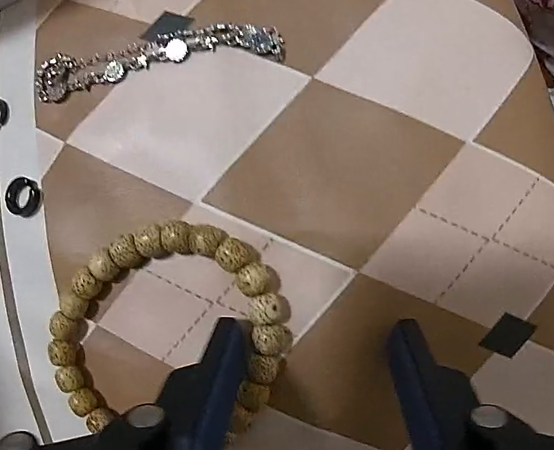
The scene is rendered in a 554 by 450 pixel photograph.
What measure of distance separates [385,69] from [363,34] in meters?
0.014

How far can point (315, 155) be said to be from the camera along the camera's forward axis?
0.421ft

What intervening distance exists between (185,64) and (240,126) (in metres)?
0.028

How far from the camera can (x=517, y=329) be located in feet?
0.391

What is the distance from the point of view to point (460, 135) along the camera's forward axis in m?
0.124

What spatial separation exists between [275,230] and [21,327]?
0.095 m

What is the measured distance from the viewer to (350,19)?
5.11 inches

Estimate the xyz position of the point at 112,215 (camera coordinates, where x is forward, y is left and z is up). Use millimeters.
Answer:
(133, 51, 3)

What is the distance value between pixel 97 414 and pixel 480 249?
0.423ft

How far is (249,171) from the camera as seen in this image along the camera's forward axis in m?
0.130

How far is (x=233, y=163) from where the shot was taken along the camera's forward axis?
131 millimetres

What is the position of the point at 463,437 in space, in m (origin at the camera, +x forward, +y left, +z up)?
(0.072, -0.034, -0.040)

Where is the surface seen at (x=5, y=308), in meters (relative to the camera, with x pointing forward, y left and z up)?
(0.136, 0.096, -0.029)

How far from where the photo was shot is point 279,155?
12.9 cm

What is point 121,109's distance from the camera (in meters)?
0.135

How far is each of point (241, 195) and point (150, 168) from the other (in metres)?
0.030

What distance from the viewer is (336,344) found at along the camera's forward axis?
0.410 ft
